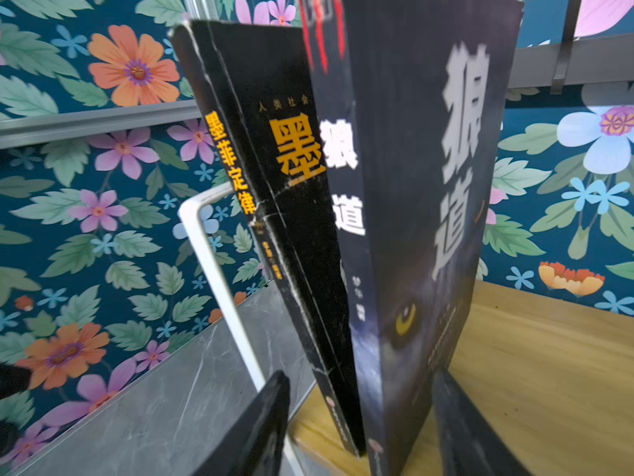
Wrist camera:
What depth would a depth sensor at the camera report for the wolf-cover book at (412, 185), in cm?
8.7 cm.
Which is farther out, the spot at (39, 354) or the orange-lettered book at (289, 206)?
The spot at (39, 354).
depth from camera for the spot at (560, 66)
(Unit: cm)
19.0 cm.
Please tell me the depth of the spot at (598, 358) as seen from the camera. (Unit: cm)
16.8 cm.
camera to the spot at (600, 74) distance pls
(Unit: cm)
17.7 cm.
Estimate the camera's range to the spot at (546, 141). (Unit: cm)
24.7 cm.
